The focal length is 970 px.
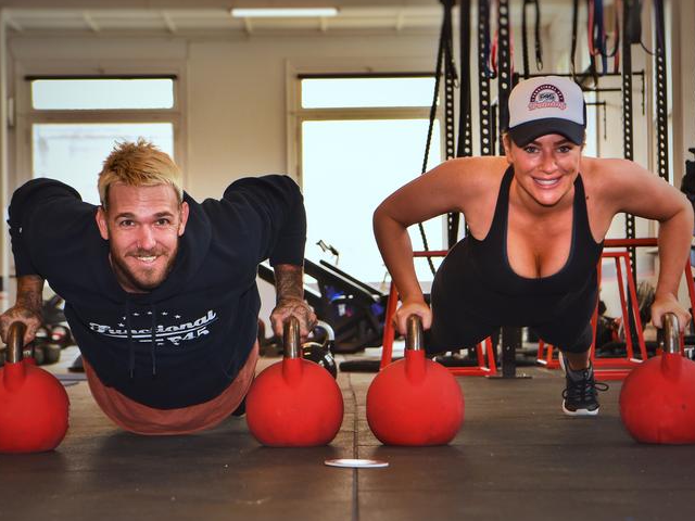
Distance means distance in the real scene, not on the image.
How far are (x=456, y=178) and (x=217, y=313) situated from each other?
726 millimetres

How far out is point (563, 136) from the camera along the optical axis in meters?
2.41

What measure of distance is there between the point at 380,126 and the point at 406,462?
939 cm

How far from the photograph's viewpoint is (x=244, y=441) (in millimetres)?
2645

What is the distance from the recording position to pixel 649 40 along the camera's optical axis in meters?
7.97

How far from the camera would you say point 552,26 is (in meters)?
11.0

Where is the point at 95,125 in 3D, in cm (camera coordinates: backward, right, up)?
(-1119, -290, 156)

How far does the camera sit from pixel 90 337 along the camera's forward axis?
2.57 metres

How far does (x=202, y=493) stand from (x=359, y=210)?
9.70 m

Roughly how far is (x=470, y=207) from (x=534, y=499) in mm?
1044

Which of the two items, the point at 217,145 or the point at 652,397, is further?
the point at 217,145

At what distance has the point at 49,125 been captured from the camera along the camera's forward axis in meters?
11.2

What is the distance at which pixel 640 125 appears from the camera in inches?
326

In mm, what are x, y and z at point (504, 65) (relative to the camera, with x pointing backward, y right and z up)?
(-4476, 722, 897)

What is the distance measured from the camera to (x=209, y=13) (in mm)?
10088

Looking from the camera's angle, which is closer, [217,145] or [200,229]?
[200,229]

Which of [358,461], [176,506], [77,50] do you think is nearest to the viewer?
[176,506]

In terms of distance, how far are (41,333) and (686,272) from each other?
5.68 metres

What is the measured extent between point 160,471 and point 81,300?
54cm

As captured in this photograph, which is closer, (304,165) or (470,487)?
(470,487)

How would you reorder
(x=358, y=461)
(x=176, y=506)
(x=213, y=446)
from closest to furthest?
1. (x=176, y=506)
2. (x=358, y=461)
3. (x=213, y=446)

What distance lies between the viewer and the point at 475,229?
2.66m

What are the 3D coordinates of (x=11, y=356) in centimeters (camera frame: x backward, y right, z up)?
(-243, -84, -24)
